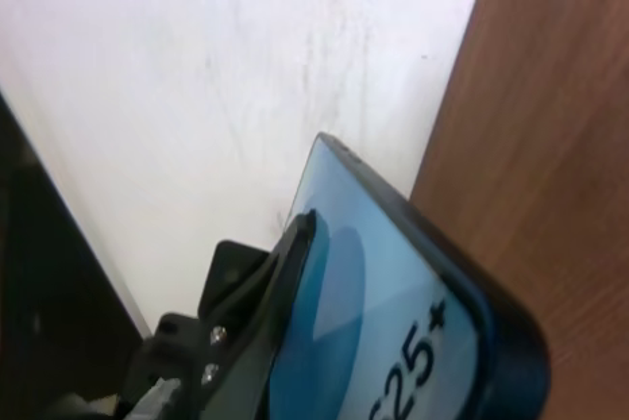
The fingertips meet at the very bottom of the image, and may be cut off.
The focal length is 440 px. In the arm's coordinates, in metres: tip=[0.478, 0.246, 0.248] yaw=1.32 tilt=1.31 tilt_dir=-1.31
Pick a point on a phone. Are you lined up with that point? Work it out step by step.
Phone: pixel (409, 373)
Going straight down, the gripper lands at: (321, 391)
Gap right in the picture ≈ 0.012 m
Gap up in the picture ≈ 0.036 m
Picture right, in the arm's axes = (cos(yaw), sin(yaw)) = (cos(1.32), sin(1.32)) = (0.248, 0.969)
Picture up, in the arm's axes = (-sin(yaw), cos(yaw)) = (-0.969, 0.248)
Move = gap right · picture right + gap up · picture up = 0.012 · (0.248, 0.969) + 0.036 · (-0.969, 0.248) = (-0.032, 0.021) m
Target = tip + move = (0.478, 0.246) + (-0.032, 0.021) = (0.446, 0.267) m
Distance to move = √((-0.032)² + 0.021²) = 0.038 m
Lined up (within 0.02 m)? 0.038 ≥ 0.02, so no
